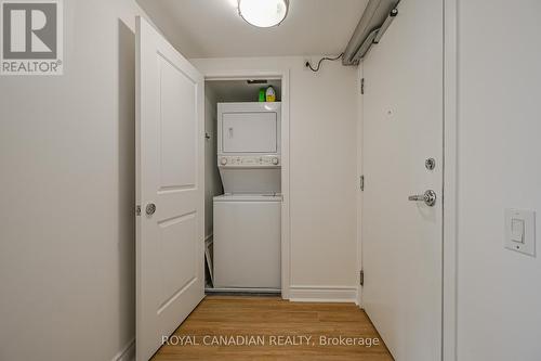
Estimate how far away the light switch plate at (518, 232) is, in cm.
63.4
